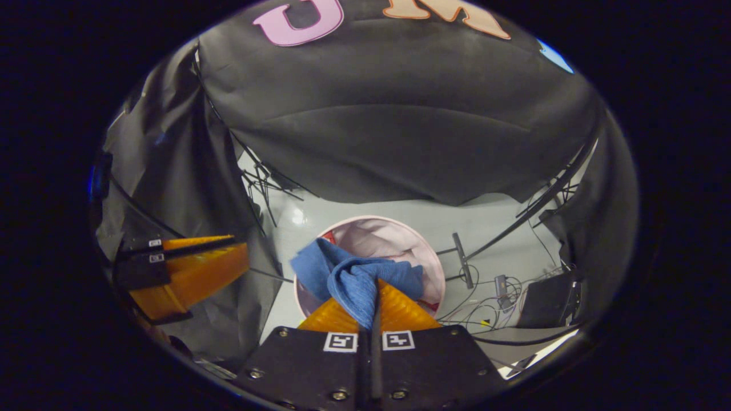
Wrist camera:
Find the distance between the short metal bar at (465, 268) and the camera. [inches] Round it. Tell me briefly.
The camera is 32 inches from the short metal bar at (465, 268).
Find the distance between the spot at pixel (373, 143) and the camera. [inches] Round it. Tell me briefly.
The camera is 25 inches from the spot at pixel (373, 143).
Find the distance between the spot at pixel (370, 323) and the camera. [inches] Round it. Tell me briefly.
The camera is 3 inches from the spot at pixel (370, 323).
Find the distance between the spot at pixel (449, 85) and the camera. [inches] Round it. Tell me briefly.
The camera is 14 inches from the spot at pixel (449, 85).
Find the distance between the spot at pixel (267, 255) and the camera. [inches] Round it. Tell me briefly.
The camera is 41 inches from the spot at pixel (267, 255).
